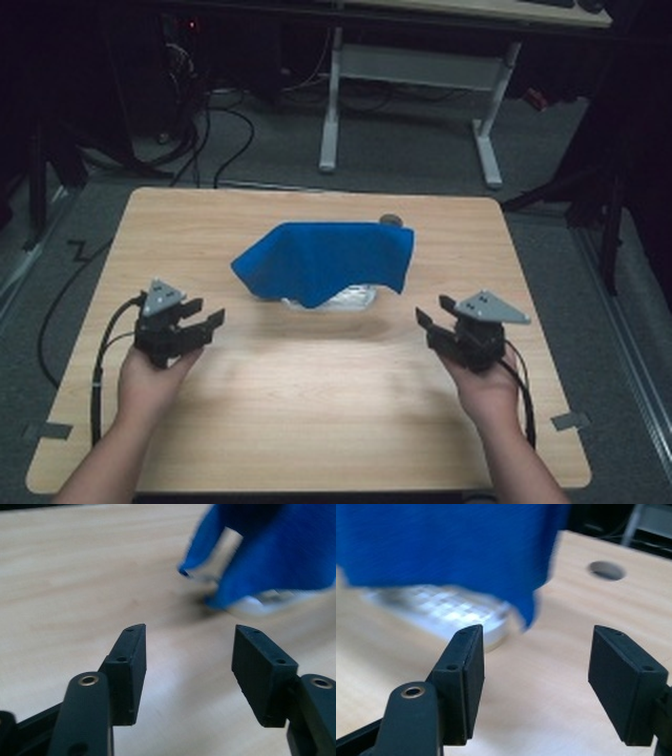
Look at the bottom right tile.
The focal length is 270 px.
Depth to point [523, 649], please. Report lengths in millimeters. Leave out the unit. 255
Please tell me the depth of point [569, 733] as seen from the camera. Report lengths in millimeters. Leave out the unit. 195
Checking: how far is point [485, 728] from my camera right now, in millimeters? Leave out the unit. 198
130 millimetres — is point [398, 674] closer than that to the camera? no
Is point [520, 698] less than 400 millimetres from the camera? yes
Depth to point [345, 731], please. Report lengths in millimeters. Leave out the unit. 194
